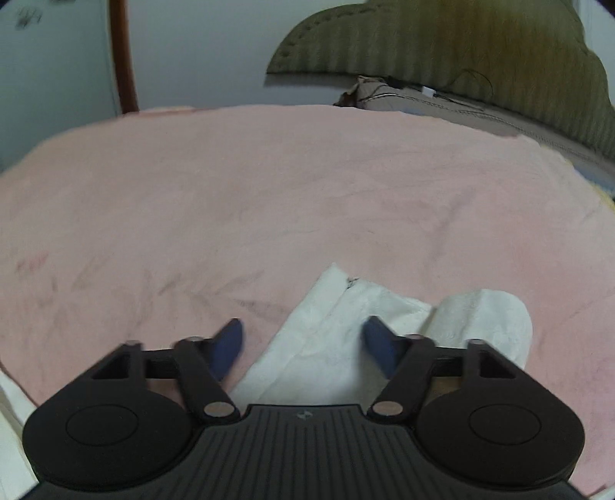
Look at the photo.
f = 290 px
point <381, 347> depth value = 4.2in
the pants at <330, 339> distance from viewpoint = 5.1in
relative depth point <328, 67> wrt point <118, 283> = 31.7in
depth offset point <514, 169> relative to point <182, 264> = 5.4in
point <198, 103> depth (from camera) = 46.0in
